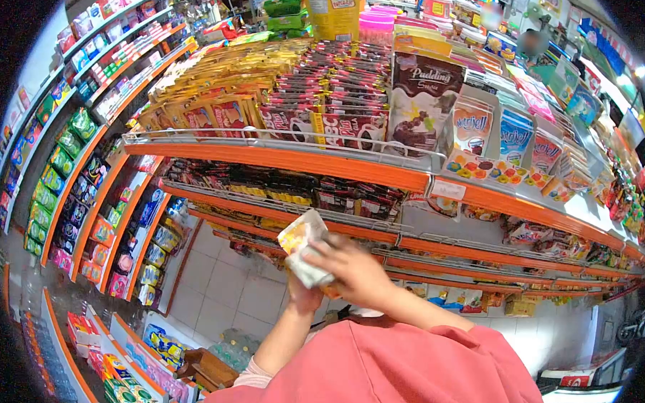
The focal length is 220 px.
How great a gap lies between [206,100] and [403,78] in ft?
1.098

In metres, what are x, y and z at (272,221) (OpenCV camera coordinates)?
(-0.163, 0.063, 0.709)

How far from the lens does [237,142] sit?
38.2cm

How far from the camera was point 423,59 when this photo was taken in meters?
0.201

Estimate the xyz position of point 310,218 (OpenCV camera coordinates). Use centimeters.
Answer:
(-2.3, 3.2, 43.0)

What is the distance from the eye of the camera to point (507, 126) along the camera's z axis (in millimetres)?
245

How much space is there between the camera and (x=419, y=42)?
0.262 m

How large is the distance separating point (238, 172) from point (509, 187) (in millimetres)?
611

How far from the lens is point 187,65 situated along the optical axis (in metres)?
0.522

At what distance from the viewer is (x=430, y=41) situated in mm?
255

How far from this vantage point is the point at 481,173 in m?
0.279

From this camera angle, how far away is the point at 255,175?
0.540 meters

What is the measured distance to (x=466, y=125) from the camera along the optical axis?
28.3 centimetres

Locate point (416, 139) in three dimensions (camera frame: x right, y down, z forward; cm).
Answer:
(13.8, -9.2, 29.5)

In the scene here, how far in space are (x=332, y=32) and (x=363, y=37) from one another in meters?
0.087
